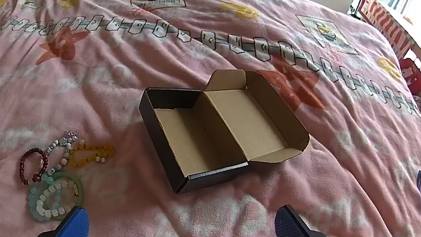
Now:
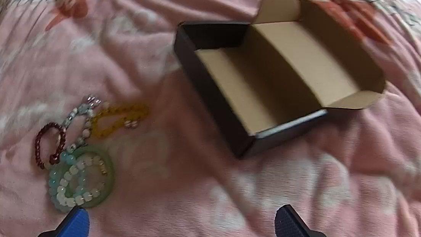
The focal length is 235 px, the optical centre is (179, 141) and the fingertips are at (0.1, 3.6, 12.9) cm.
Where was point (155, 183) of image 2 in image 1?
[114, 206]
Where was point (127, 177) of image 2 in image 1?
[94, 199]
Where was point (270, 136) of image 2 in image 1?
[199, 178]
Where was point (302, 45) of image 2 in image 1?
[242, 110]
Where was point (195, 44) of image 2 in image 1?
[154, 105]
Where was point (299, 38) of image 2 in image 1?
[241, 104]
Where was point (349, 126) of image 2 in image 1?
[270, 175]
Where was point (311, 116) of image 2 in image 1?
[235, 166]
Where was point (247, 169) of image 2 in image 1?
[184, 202]
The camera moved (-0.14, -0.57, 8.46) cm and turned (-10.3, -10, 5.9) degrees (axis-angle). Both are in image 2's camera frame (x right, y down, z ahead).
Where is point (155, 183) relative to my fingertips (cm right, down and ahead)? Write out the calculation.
In image 1: (114, 206)
Lens distortion: too large to triangulate
Depth ≈ 23.6 cm
Right of the camera = (x - centre x) * depth / focal length = (155 - 179) * 23.6 / 235 = -2.4 cm
Down from the camera = (y - centre y) * depth / focal length = (183 - 141) * 23.6 / 235 = 4.2 cm
From the fingertips = (right, down, depth) - fingertips = (-2.4, 4.2, 23.6) - (0.1, 3.6, 12.9) = (-2.5, 0.6, 10.7) cm
Between the fingers? no
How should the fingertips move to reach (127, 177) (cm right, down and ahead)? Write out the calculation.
In image 1: (94, 199)
Lens distortion: too large to triangulate
Depth ≈ 24.5 cm
Right of the camera = (x - centre x) * depth / focal length = (127 - 179) * 24.5 / 235 = -5.4 cm
Down from the camera = (y - centre y) * depth / focal length = (177 - 141) * 24.5 / 235 = 3.8 cm
From the fingertips = (right, down, depth) - fingertips = (-5.4, 3.8, 24.5) - (0.1, 3.6, 12.9) = (-5.5, 0.2, 11.6) cm
Between the fingers? no
